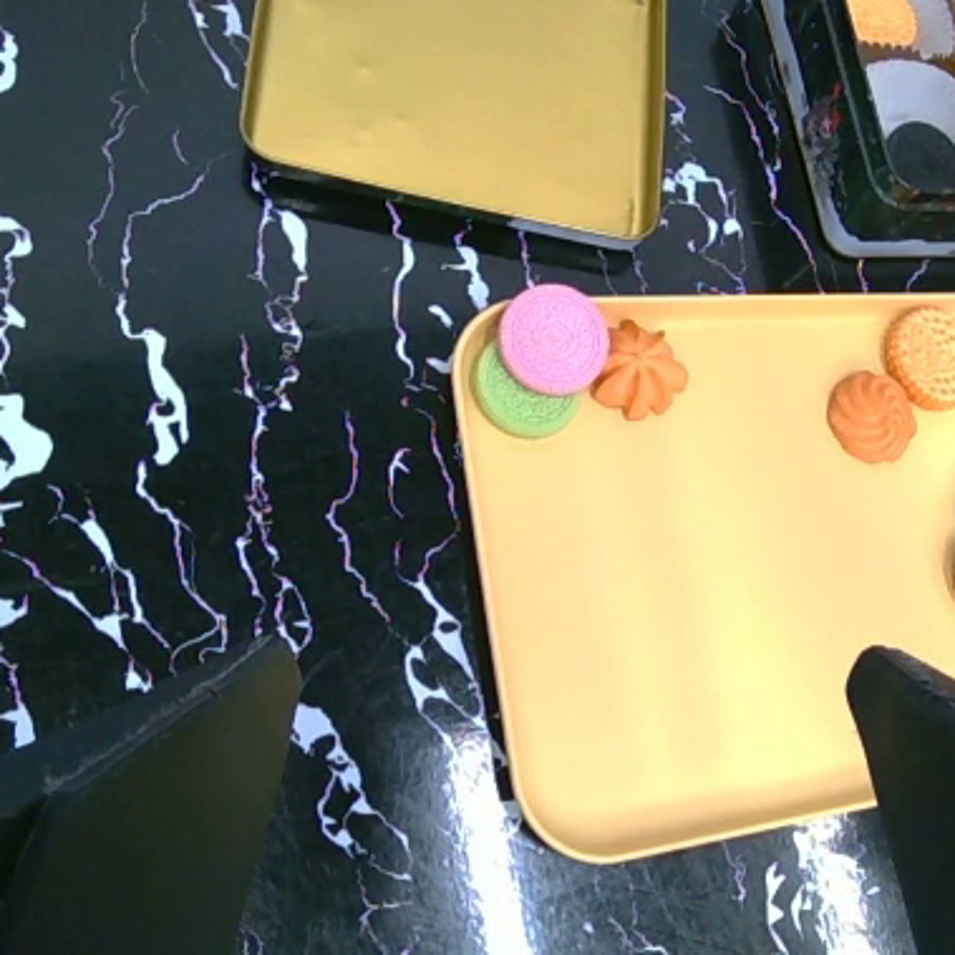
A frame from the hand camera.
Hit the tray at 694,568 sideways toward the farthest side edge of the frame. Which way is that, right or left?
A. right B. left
B
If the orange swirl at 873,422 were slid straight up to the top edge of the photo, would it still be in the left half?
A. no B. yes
A
